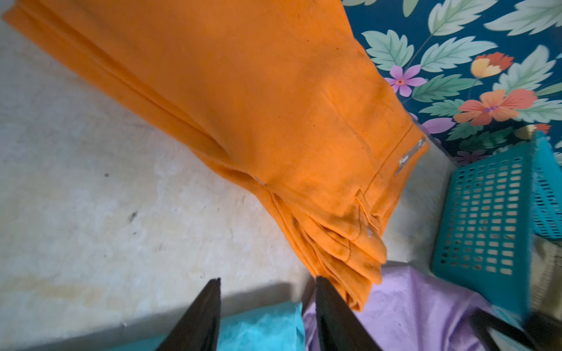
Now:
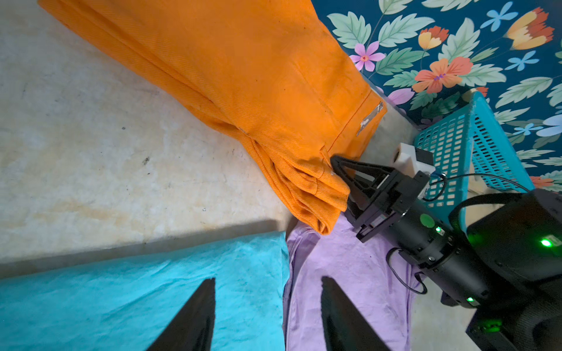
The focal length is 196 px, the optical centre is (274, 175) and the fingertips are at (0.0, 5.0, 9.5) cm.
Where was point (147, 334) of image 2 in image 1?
out of view
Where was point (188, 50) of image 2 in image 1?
[193, 79]
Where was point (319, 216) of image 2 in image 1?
[349, 290]
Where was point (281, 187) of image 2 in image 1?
[305, 249]
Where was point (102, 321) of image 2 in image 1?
out of view
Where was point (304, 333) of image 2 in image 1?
out of view
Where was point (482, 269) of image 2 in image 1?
out of view
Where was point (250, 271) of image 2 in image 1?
out of view
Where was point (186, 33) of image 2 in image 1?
[191, 56]
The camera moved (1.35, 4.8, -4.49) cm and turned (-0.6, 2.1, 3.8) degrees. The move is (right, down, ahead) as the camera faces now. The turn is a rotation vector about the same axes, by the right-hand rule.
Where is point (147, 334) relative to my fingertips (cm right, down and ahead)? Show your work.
In image 1: out of view, so can't triangulate
Depth ≈ 15.7 cm
Right of the camera ≈ -10.2 cm
Down from the camera ≈ 12.0 cm
Offset = (right, down, depth) - fingertips = (-10.2, 12.0, 15.7) - (0.0, 5.0, 9.5) = (-10.2, 7.0, 6.2) cm
If I closed now, would that point be between the fingertips? no
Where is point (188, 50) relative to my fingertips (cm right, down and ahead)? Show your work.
In image 1: (193, 79)
Lens distortion: small, but non-square pixels can throw off triangulation
Depth ≈ 18.3 cm
Right of the camera ≈ -8.0 cm
Down from the camera ≈ -11.0 cm
Offset = (right, down, depth) - fingertips = (-8.0, -11.0, 18.3) - (0.0, 5.0, 9.5) = (-8.0, -16.0, 8.8) cm
If I closed now, would that point be between the fingertips? no
